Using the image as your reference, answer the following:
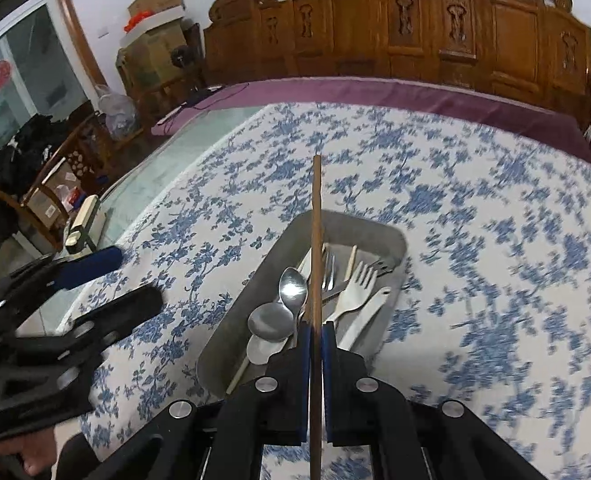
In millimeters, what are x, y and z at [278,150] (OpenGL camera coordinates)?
(-34, 170, -507)

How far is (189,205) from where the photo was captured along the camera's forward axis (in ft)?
1.532

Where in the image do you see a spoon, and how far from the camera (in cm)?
(294, 289), 26.1 cm

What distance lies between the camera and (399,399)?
6.6 cm

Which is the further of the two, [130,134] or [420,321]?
[130,134]

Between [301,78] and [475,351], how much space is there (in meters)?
1.373

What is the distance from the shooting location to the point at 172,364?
10.61 inches

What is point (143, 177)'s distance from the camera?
2.105ft

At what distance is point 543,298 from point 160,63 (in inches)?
79.45

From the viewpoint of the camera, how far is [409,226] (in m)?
0.311

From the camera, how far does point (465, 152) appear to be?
1.255ft

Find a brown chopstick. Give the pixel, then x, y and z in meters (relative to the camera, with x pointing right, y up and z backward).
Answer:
[316,229], at (0.012, 0.006, -0.156)

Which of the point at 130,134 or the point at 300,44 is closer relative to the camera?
the point at 300,44

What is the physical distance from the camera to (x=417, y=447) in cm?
4.5

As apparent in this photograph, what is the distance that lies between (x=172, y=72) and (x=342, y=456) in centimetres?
196.2

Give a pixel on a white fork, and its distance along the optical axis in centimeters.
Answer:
[357, 285], 25.6 centimeters

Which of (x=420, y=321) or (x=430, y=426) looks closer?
(x=430, y=426)

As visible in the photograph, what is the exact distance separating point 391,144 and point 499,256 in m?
0.269

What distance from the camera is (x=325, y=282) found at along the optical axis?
0.284 metres

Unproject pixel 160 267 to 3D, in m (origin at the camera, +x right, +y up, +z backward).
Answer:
(-0.204, -0.038, -0.380)
